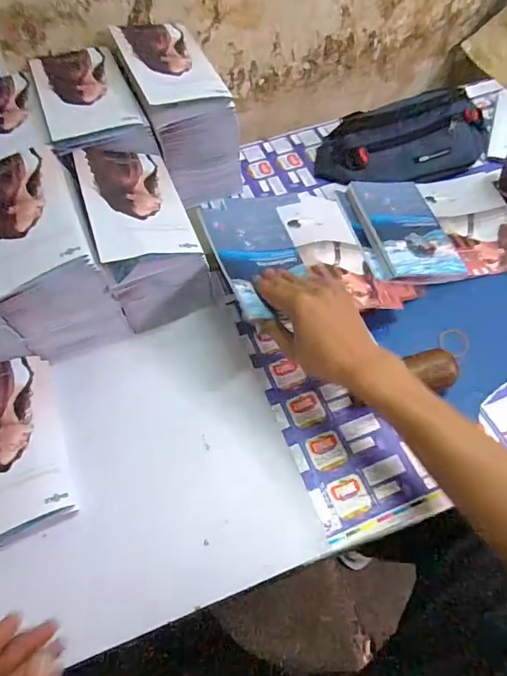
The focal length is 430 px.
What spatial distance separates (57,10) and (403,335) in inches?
22.86

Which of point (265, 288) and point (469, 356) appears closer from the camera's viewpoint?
point (265, 288)

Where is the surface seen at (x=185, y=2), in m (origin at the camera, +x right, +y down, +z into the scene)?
(-0.093, -0.455, 0.587)

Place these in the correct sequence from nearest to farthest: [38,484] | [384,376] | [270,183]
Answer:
[384,376]
[38,484]
[270,183]

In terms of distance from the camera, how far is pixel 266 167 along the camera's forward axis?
679 mm

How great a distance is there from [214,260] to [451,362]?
273 mm

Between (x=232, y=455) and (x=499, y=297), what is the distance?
37.4 centimetres

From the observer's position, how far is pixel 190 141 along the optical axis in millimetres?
557

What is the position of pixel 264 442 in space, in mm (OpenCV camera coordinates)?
(11, 109, 453)

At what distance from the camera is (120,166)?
1.636ft

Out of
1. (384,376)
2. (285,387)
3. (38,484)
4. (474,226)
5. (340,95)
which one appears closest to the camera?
(384,376)

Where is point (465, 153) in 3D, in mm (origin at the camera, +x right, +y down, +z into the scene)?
(312, -272, 637)

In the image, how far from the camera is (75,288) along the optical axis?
43.2 centimetres

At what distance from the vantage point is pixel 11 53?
1.806 feet

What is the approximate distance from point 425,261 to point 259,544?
0.380m

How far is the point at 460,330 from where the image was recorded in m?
0.509

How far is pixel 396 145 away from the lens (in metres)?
0.628

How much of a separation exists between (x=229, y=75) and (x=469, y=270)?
0.478 metres

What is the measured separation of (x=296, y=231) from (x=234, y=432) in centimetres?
25.1

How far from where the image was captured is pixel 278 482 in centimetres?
43.2

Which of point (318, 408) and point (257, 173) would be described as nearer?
point (318, 408)

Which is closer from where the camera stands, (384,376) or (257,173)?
(384,376)

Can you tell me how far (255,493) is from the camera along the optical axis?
43.0 centimetres
